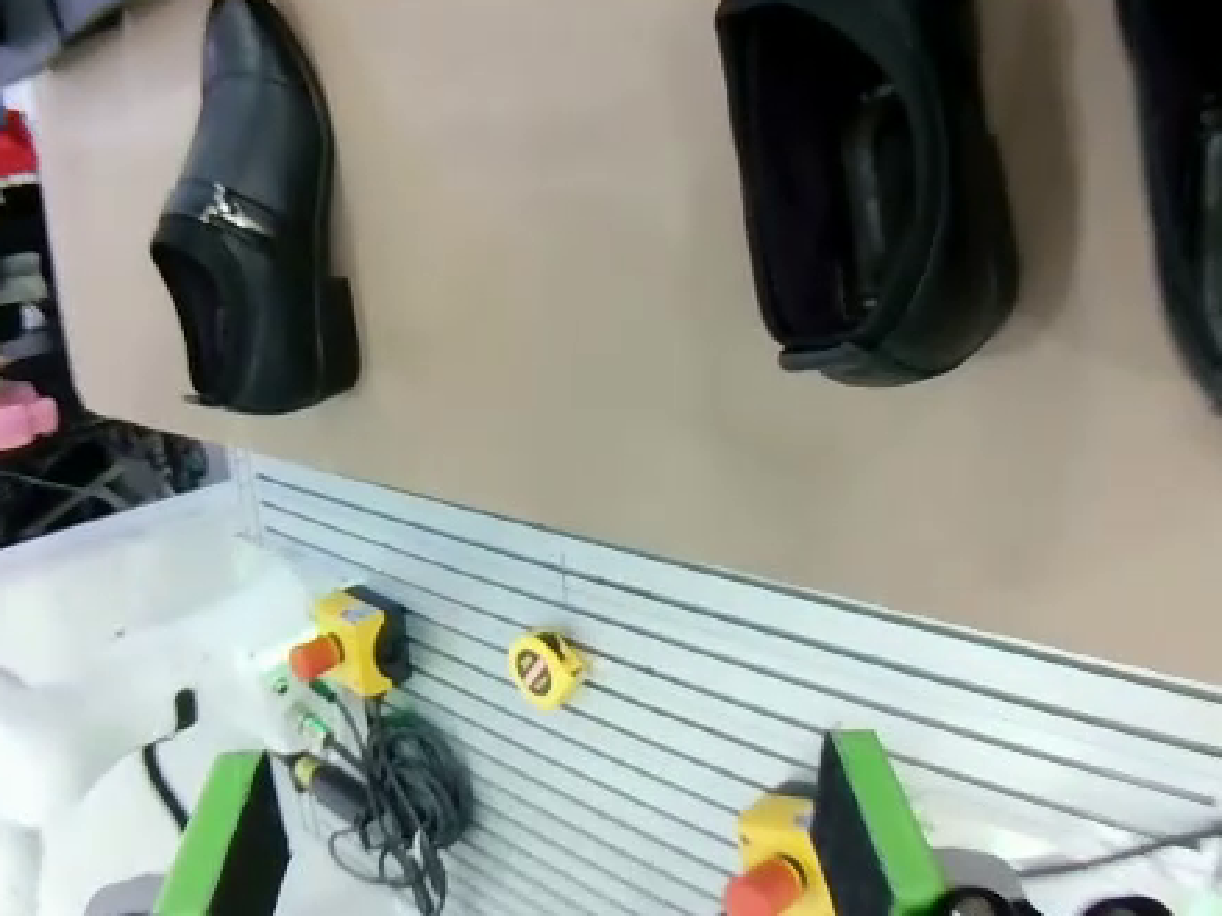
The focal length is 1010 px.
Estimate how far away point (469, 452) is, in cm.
56.4
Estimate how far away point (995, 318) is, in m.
0.31
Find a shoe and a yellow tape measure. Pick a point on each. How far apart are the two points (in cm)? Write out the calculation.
Shoe: pixel (237, 246), depth ≈ 55.3 cm
Yellow tape measure: pixel (546, 664), depth ≈ 75.7 cm
Gap in the image plane ≈ 32.9 cm
Depth gap = 75.7 - 55.3 = 20.4 cm
Straight-line distance = sqrt(gap in the image plane^2 + depth gap^2) = sqrt(32.9^2 + 20.4^2) = 38.7 cm
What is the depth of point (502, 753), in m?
0.88
